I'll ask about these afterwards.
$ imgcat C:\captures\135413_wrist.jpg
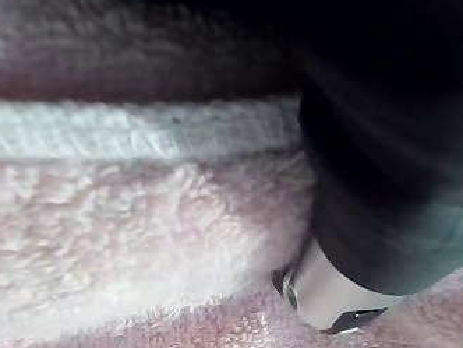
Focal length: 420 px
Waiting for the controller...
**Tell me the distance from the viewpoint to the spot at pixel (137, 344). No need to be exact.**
That's 11cm.

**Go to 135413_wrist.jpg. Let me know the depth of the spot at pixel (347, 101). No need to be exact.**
Roughly 7cm from the viewpoint.

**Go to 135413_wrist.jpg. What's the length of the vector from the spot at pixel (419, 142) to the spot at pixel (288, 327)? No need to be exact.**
It's about 7cm.

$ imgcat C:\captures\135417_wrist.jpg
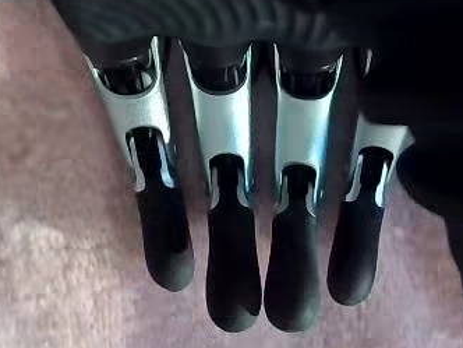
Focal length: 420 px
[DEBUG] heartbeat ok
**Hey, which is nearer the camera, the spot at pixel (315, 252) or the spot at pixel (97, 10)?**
the spot at pixel (97, 10)

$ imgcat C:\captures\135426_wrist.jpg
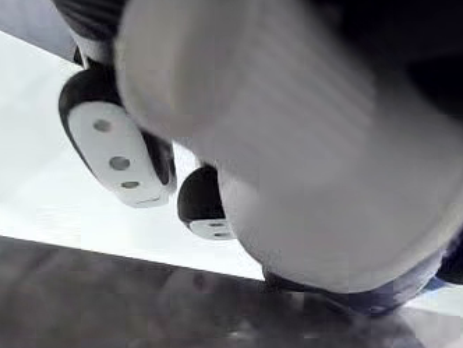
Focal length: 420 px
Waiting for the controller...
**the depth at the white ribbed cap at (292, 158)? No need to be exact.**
It's 6cm away.

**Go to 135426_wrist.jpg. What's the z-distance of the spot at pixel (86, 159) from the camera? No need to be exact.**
About 11cm from the camera.

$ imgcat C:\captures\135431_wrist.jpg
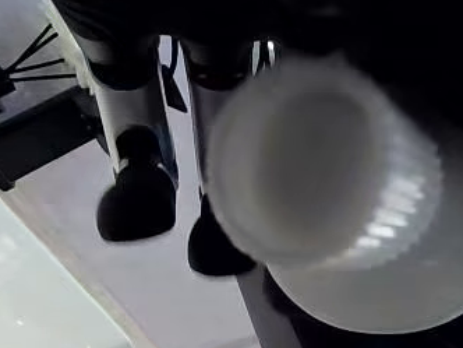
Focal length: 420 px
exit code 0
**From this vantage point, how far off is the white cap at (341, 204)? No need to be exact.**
The white cap at (341, 204) sits about 6cm away.

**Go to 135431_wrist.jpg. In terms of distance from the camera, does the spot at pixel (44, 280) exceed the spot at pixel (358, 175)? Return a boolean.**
True

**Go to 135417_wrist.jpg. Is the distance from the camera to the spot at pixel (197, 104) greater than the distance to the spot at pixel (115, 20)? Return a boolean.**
True

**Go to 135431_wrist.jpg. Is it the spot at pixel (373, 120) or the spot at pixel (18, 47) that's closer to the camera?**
The spot at pixel (373, 120) is closer to the camera.

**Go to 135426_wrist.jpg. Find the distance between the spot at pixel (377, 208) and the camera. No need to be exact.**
About 7cm from the camera.

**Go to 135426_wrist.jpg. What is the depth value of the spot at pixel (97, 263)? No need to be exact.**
Maybe 9cm.

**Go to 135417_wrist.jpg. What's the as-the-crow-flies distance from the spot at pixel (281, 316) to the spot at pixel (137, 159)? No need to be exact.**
Around 6cm, point to point.

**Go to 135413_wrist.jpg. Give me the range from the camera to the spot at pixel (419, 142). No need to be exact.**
Maybe 6cm.

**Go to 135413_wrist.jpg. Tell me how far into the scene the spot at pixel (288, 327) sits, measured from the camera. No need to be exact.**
11cm or so.

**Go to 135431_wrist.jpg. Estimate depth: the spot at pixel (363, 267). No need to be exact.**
It's about 7cm away.

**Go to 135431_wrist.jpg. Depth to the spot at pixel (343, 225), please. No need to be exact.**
Estimated at 6cm.

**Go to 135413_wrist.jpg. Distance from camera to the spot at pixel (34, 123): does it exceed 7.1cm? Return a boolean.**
True

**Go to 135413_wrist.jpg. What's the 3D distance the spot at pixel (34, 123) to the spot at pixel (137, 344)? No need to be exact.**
Close to 6cm.

